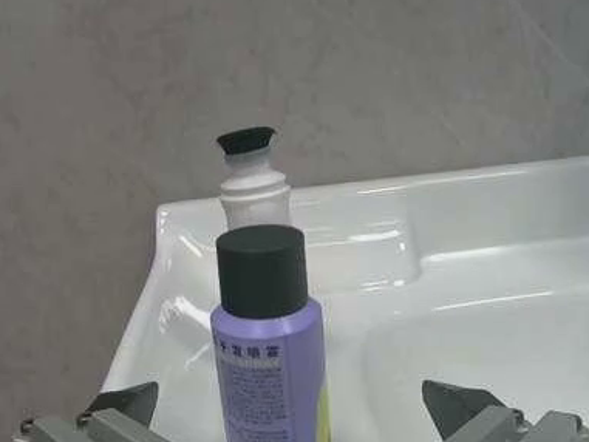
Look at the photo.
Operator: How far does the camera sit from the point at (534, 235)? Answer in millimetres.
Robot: ~534 millimetres
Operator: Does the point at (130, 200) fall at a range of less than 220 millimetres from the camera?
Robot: no
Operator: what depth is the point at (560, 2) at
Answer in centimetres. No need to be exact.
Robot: ~52 centimetres
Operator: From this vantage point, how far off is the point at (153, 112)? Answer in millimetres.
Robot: ~509 millimetres
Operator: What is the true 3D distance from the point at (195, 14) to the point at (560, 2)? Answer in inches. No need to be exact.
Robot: ~12 inches
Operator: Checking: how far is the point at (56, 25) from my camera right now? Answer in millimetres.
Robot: ~484 millimetres
